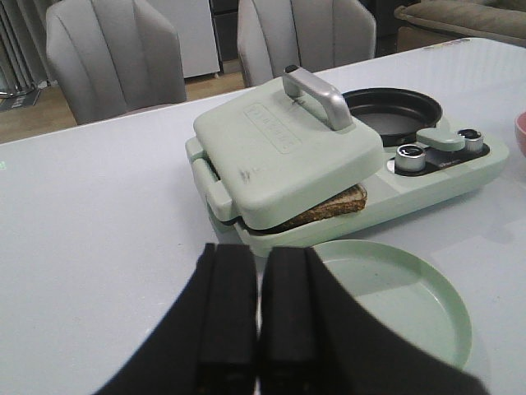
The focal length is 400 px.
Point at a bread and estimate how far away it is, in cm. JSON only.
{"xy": [349, 201], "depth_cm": 41.3}
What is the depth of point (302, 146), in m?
0.433
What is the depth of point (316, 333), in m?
0.082
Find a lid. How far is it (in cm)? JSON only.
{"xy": [274, 151], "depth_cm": 44.2}
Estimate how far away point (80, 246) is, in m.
0.515
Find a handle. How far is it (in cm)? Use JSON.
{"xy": [298, 78], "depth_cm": 47.9}
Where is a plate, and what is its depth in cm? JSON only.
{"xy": [397, 285], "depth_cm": 40.1}
